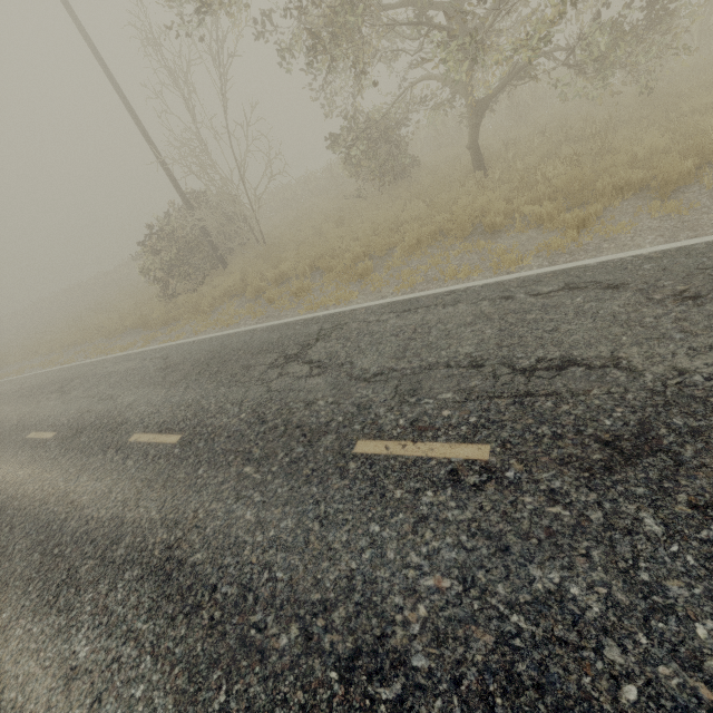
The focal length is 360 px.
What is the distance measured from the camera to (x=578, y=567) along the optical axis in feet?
8.02

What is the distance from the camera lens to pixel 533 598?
2418mm

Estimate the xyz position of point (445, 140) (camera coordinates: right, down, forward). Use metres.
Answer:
(4.30, -10.47, 17.31)

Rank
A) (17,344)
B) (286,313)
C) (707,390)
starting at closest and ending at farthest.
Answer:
(707,390)
(286,313)
(17,344)

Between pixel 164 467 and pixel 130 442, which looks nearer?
pixel 164 467

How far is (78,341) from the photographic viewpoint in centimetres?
1741

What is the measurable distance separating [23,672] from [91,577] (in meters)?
0.90

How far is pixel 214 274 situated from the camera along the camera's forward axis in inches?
620

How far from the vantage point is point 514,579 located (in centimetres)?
254

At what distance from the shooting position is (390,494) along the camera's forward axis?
3.49 metres

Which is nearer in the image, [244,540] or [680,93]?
[244,540]

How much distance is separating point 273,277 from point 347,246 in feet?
8.46

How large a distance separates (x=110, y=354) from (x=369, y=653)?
14374 millimetres

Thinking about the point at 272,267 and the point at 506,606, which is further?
the point at 272,267

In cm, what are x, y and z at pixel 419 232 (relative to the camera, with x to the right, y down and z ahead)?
(157, -310, 890)

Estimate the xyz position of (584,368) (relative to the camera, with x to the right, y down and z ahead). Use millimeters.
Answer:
(2382, 122, 3727)

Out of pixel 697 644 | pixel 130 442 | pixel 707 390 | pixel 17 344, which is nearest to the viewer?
pixel 697 644

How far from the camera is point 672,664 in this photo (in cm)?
195

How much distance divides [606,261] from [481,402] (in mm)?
3203

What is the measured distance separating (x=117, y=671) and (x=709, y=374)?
5967mm

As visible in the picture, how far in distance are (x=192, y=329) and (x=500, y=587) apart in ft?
37.8

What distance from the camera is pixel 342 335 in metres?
6.59

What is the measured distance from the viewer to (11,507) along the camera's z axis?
6.59 meters
